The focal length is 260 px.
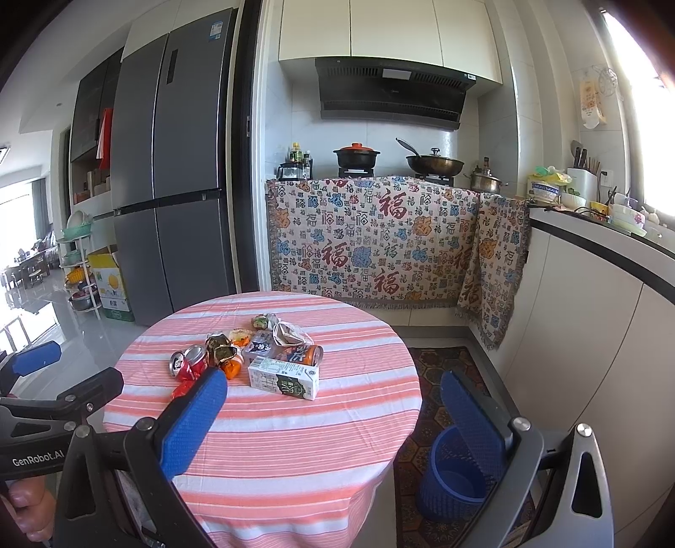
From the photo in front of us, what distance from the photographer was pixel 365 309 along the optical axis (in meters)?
1.276

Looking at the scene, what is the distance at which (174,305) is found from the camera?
1.342 meters

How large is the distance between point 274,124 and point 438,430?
1.550 metres

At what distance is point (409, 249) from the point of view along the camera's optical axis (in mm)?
1128

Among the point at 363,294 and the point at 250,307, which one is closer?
the point at 250,307

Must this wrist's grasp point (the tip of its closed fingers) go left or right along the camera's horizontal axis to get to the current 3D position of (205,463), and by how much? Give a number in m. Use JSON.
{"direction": "left", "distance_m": 0.188}

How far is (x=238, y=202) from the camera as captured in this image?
41.48 inches

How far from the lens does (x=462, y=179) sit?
1.433m

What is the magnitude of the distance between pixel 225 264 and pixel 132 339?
980 millimetres

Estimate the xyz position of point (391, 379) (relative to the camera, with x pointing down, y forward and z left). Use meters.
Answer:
(0.173, 0.479, -0.112)

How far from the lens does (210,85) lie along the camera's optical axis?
82.0 centimetres

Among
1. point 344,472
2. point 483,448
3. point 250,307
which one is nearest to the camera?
point 483,448

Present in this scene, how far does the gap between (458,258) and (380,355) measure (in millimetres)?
801

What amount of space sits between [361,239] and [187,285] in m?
0.955

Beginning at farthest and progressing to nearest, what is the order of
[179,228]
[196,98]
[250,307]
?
[179,228]
[196,98]
[250,307]

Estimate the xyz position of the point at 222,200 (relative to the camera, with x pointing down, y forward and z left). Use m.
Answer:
(-0.418, 1.081, 0.515)

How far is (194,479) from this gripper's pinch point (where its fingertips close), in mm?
326

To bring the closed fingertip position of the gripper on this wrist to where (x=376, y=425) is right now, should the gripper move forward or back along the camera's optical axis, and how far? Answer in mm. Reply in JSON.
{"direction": "forward", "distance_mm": 249}

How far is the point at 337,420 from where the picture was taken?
0.386m

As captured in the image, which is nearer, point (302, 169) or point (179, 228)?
point (179, 228)

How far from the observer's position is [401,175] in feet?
5.063

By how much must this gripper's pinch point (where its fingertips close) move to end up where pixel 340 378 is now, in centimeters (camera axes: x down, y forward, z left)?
(13.2, 35.2, -1.2)

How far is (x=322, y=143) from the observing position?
1497mm

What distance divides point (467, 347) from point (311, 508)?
126.3 cm

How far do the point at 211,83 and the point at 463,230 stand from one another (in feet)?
4.474

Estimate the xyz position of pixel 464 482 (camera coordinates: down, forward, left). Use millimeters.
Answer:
(600, 574, -410)

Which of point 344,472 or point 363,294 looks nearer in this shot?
point 344,472
